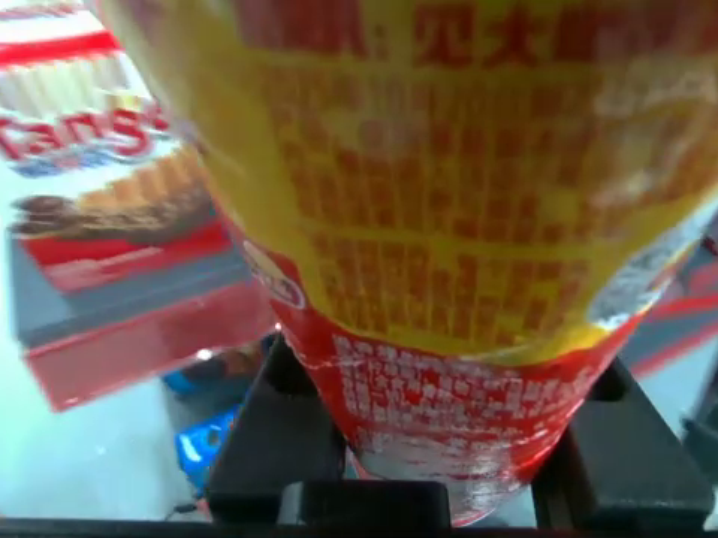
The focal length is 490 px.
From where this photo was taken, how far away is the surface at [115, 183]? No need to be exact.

0.24 meters.

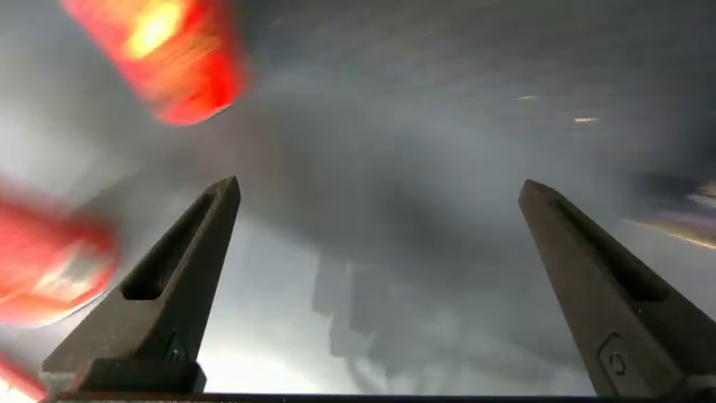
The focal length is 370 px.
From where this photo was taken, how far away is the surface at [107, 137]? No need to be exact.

0.33 meters.

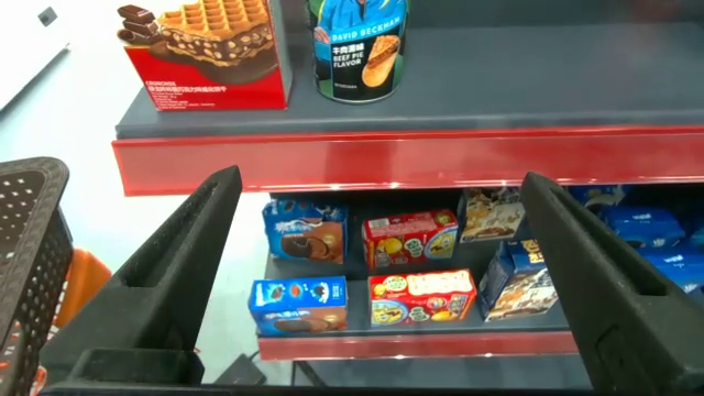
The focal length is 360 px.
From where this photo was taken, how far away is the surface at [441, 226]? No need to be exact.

0.56 meters.

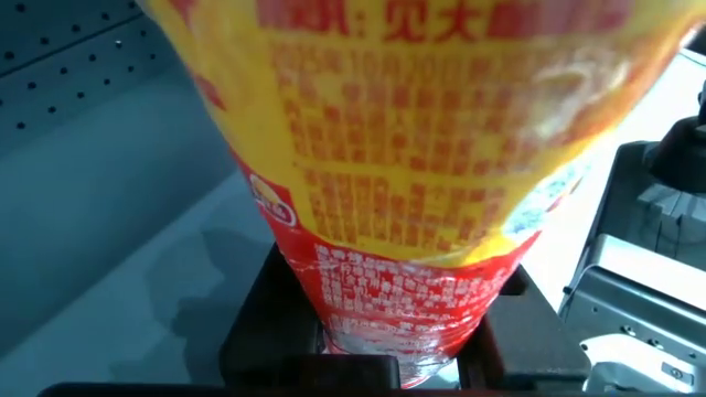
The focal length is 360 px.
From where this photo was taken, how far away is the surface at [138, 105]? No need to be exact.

0.32 meters.

